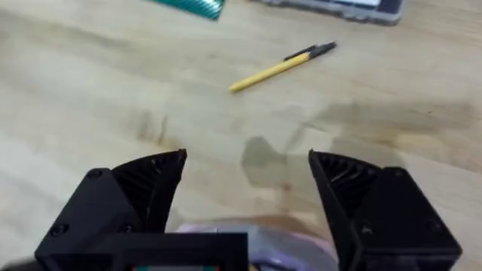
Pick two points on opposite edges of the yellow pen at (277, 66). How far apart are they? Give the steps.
Actual size ≈ 14.6 cm
Edge pixels: (229, 88), (334, 42)
Apparent size = √((334 − 229)² + (88 − 42)²) = 115 px
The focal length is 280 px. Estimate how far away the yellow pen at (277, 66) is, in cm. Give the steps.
Distance = focal length × actual size ÷ apparent size = 280 × 14.6 ÷ 115 = 35.5 cm
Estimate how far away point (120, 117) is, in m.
0.438
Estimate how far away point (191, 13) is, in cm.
40.7
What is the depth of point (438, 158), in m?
0.310
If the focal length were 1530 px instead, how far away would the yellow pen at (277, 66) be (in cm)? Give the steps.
Distance = focal length × actual size ÷ apparent size = 1530 × 14.6 ÷ 115 = 194.2 cm
